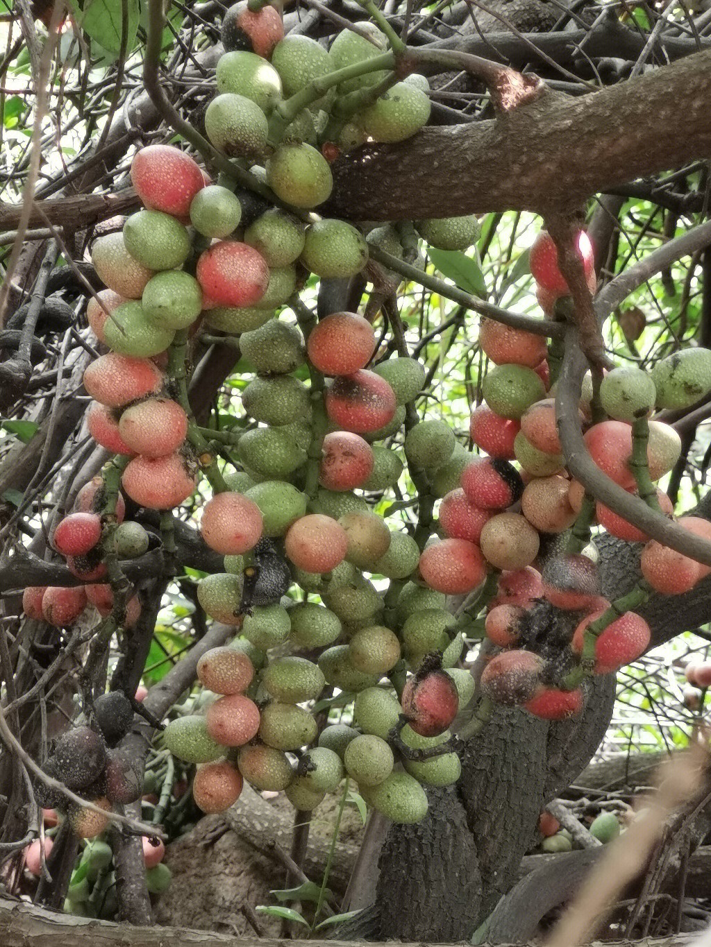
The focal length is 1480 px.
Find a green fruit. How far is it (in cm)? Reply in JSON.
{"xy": [396, 114], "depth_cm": 46.1}
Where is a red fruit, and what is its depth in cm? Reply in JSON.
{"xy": [121, 379], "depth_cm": 44.2}
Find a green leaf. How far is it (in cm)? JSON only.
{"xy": [459, 270], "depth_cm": 55.5}
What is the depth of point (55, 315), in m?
0.563
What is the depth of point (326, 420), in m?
0.491
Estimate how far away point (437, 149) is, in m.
0.465
